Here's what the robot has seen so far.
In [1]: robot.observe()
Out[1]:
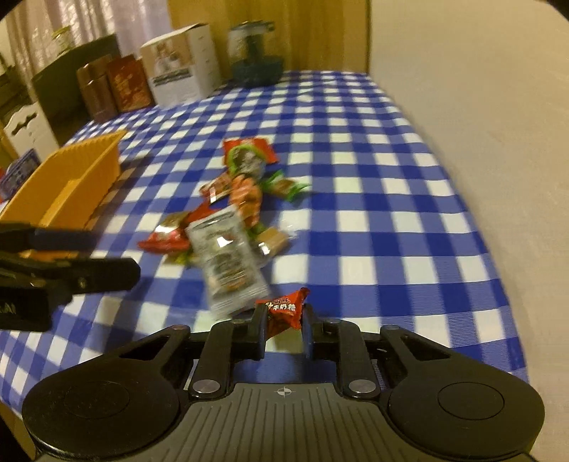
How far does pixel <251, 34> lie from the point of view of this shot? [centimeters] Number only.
40.8
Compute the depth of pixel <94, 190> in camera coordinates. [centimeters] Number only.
29.5
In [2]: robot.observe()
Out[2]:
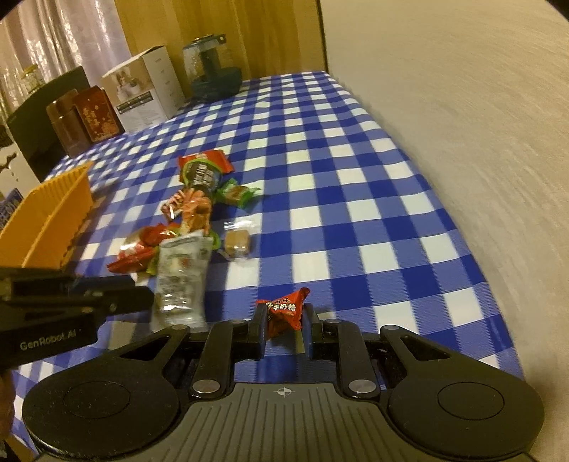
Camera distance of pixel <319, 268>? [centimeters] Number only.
20.6
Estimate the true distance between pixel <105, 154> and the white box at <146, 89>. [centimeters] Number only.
17.9
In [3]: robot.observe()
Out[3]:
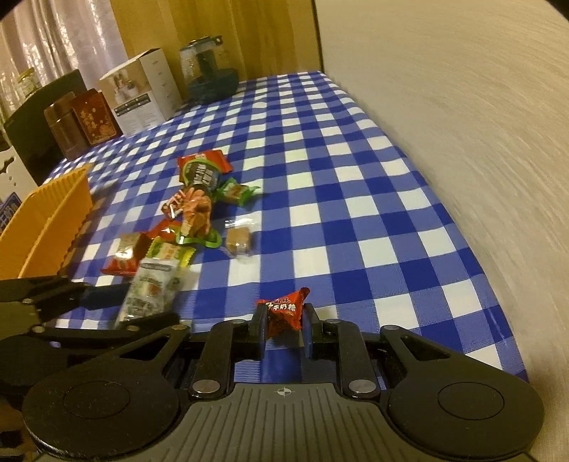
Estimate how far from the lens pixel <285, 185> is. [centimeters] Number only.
28.4
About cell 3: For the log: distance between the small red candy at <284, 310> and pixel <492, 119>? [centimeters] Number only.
18.6
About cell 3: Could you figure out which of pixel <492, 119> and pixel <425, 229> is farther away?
pixel <425, 229>
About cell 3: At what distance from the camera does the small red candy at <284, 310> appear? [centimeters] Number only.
13.1
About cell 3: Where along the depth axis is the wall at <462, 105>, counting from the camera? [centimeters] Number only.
15.3
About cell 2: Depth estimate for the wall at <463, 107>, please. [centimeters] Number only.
15.4
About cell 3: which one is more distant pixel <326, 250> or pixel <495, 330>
pixel <326, 250>
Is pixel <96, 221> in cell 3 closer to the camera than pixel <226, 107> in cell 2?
Yep.
